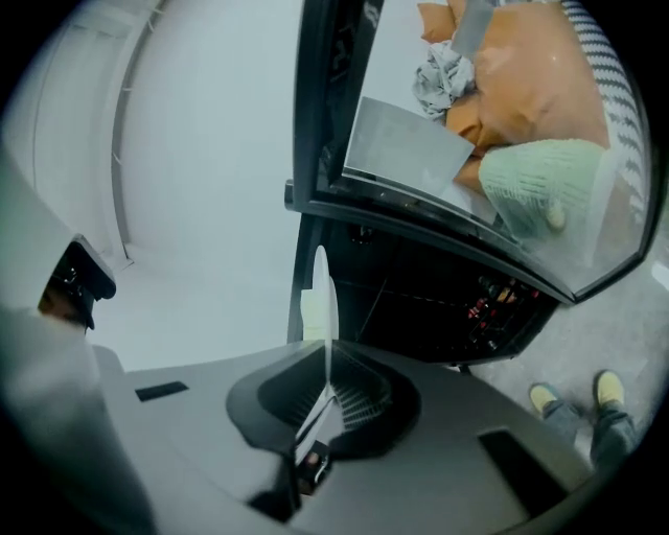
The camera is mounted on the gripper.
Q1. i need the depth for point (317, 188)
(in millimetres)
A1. 145 millimetres.

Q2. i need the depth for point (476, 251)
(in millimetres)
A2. 175 millimetres.

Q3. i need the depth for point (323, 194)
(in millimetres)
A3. 152 millimetres.

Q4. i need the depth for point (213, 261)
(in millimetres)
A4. 835 millimetres.

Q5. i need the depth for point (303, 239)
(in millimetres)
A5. 192 millimetres.

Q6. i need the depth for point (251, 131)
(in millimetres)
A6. 514 millimetres.

